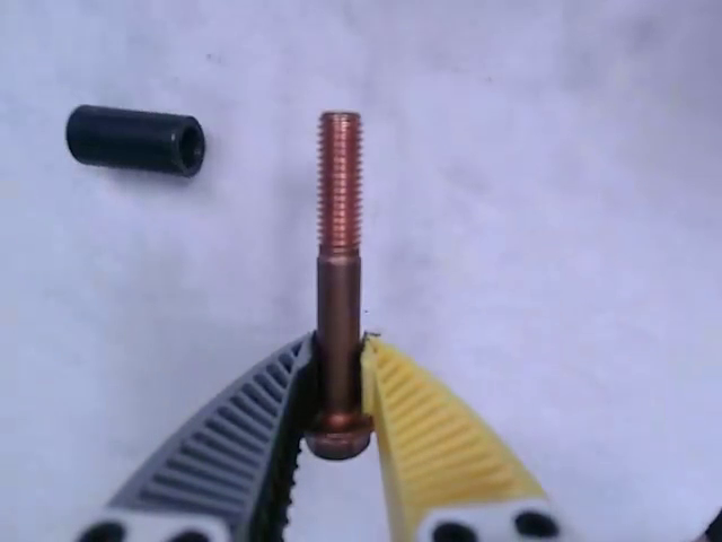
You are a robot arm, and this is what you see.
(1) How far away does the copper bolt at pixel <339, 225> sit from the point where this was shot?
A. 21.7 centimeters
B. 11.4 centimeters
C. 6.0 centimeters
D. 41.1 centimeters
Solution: B. 11.4 centimeters
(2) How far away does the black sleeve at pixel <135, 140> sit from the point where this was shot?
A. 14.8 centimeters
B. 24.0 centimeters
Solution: A. 14.8 centimeters
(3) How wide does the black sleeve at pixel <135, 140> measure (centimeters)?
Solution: 1.7 centimeters
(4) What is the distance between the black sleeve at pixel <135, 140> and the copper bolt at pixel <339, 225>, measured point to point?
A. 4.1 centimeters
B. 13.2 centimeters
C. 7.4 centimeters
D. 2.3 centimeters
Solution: C. 7.4 centimeters
